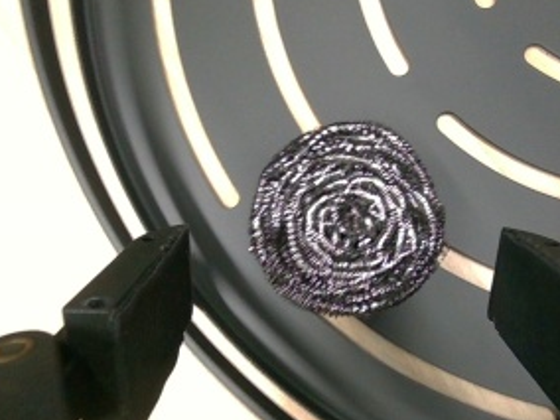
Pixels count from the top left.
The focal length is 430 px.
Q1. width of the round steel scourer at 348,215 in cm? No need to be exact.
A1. 6 centimetres.

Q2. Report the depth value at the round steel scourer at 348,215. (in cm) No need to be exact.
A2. 12 centimetres.

